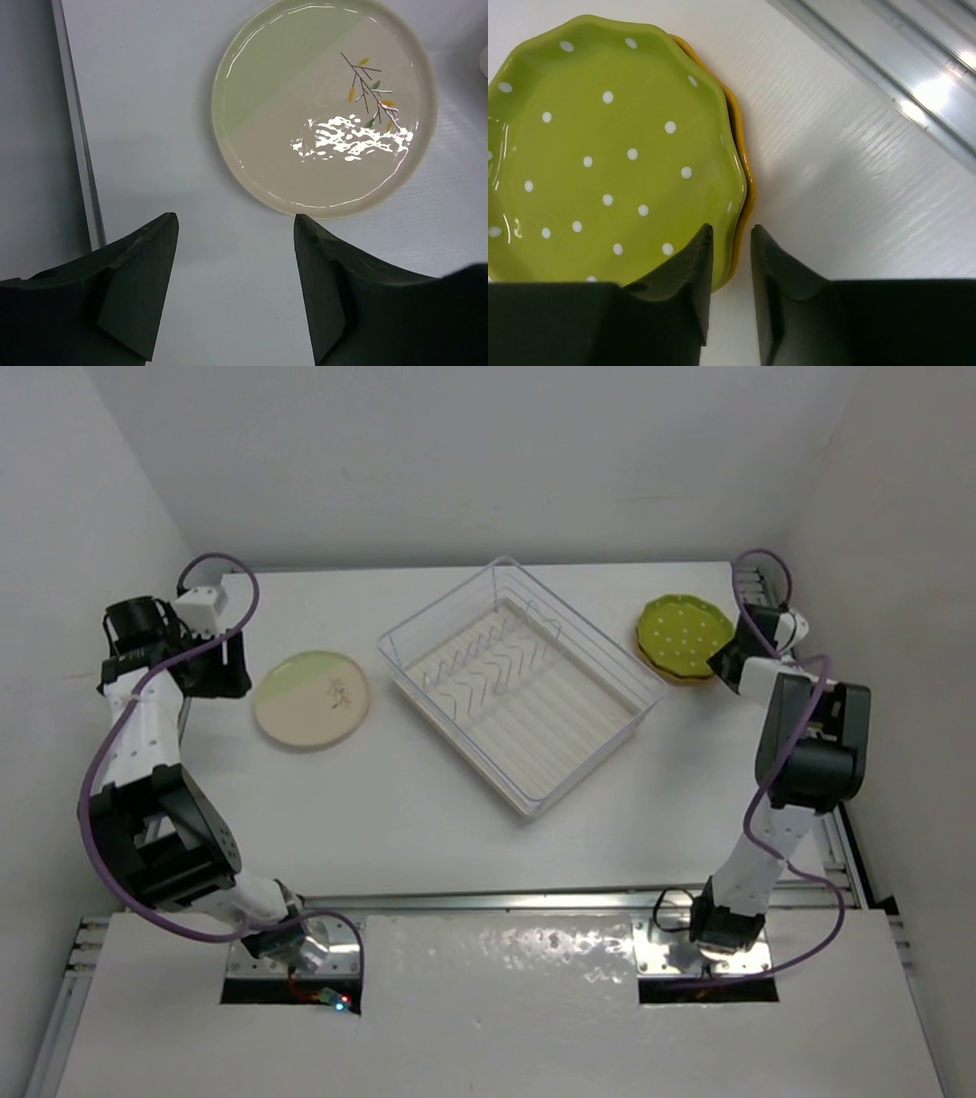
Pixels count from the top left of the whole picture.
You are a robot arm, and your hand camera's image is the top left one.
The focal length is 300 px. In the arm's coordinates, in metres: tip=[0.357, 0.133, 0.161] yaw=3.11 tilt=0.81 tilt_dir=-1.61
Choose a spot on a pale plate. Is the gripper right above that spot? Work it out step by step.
Pale plate: pixel (324, 107)
Going straight down, the gripper lands at: (241, 191)
Error right in the image ≈ 0.080 m
Error up in the image ≈ 0.080 m
Image right, in the arm's axes = (cos(yaw), sin(yaw)) = (cos(3.11), sin(3.11)) = (-1.000, 0.032)
Image up, in the arm's axes = (-sin(yaw), cos(yaw)) = (-0.032, -1.000)
Move = error right × image right + error up × image up = 0.080 × (-1.000, 0.032) + 0.080 × (-0.032, -1.000) = (-0.083, -0.077) m
New position = tip + move = (0.357, 0.133) + (-0.083, -0.077) = (0.274, 0.056) m
Length of the move = √((-0.083)² + (-0.077)²) = 0.113 m
Lined up (within 0.02 m)? 0.113 ≥ 0.02, so no
